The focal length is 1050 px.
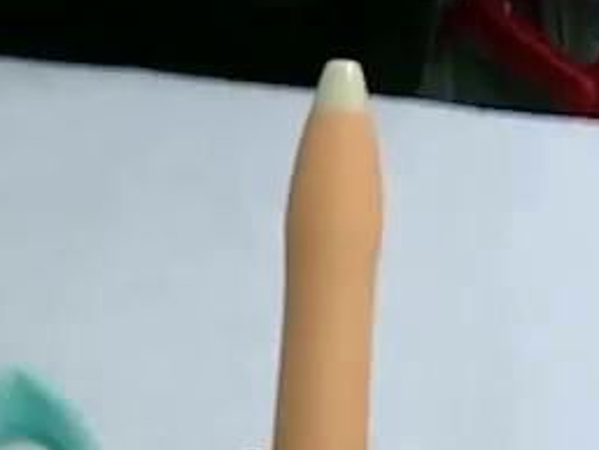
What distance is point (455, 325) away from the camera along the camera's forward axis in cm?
44.3

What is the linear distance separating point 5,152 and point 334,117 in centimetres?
36.2

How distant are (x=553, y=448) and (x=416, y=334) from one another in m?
0.074

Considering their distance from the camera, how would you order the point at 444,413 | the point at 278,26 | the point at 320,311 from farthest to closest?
1. the point at 278,26
2. the point at 444,413
3. the point at 320,311

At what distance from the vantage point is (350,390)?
0.139m

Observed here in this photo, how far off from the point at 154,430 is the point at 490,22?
3.869 ft

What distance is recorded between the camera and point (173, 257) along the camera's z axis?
0.452 m

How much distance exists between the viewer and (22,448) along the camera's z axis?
39.9 cm

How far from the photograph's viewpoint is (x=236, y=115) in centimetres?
49.7

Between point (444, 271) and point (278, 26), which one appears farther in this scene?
point (278, 26)

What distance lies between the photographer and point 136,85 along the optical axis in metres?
0.503

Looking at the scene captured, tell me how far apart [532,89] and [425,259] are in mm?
1096

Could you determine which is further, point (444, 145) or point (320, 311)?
point (444, 145)

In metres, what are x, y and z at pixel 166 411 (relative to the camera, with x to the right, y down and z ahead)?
(-0.052, 0.073, 0.412)

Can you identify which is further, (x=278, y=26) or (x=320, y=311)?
(x=278, y=26)

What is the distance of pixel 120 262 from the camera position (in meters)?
0.448

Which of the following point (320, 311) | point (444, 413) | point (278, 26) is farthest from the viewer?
point (278, 26)

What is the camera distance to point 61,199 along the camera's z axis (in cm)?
46.4

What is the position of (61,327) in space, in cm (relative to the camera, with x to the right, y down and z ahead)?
(-9.6, 4.2, 42.9)

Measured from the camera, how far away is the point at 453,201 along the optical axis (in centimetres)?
47.9

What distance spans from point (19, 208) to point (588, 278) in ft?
0.821

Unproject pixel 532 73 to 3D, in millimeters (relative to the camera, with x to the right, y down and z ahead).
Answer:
(324, -210, 1472)

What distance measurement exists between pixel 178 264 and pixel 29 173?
0.261 feet
